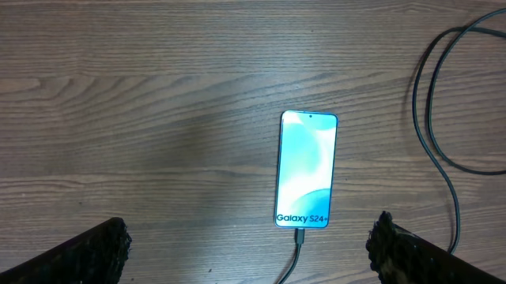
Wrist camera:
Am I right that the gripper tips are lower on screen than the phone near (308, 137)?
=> Yes.
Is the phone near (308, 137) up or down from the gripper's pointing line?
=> In gripper coordinates, the vertical direction toward the phone near (308, 137) is down.
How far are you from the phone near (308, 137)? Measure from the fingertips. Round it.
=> The Euclidean distance from the gripper fingertips to the phone near (308, 137) is 10 inches.
